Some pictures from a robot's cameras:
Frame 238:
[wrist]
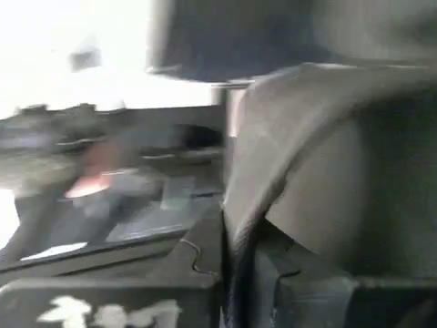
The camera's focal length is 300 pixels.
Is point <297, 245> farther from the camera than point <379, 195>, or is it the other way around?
point <379, 195>
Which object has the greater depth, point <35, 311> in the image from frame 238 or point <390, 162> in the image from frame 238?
point <390, 162> in the image from frame 238
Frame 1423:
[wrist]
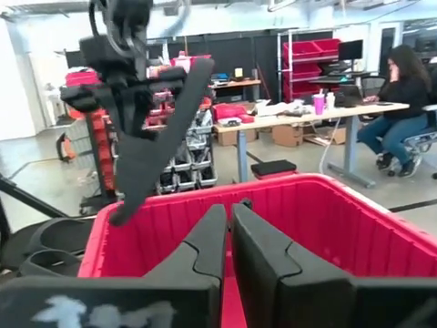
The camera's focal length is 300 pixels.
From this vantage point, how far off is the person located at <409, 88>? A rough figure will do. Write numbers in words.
two thousand seven hundred ten millimetres
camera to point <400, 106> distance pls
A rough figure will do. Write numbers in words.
two thousand six hundred fifty-nine millimetres
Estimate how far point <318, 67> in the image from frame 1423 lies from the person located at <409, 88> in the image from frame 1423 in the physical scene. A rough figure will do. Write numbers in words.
two thousand eleven millimetres
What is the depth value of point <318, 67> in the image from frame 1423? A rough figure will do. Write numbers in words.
four thousand five hundred forty-seven millimetres
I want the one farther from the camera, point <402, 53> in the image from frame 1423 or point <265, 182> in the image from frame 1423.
point <402, 53> in the image from frame 1423
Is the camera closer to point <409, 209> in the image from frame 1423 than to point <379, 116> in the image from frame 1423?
yes
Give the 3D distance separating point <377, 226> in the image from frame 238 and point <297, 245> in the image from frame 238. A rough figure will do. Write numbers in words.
seventy-one millimetres
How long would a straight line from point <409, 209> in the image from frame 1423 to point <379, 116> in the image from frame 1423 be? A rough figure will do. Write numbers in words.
one thousand one hundred ninety-three millimetres
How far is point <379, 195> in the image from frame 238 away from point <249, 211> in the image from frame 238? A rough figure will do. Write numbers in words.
seventy-one millimetres
